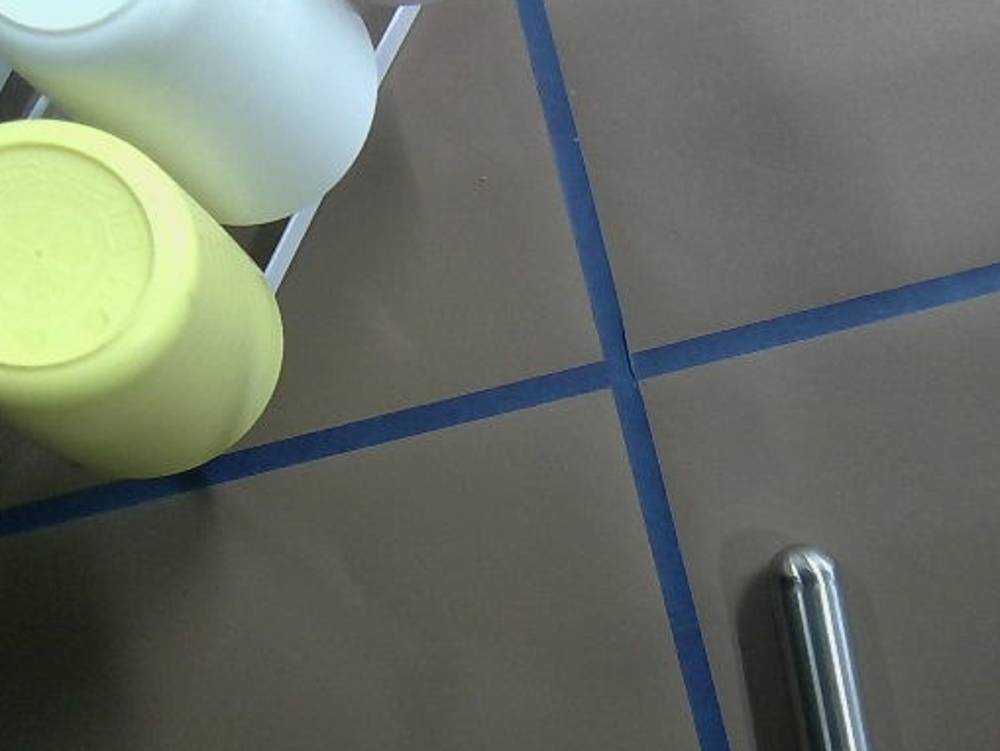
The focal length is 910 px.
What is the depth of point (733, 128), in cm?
32.3
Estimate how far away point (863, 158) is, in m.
0.32
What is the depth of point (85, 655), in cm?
32.8
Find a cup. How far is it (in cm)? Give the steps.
Location: (79, 295)
Edges: (3, 418), (167, 175)
Apparent size = √((167 - 3)² + (418 - 175)²) = 293 px
Real size ≈ 5.7 cm
Distance from the camera = focal length · real size / apparent size = 910 · 5.7 / 293 = 17.7 cm
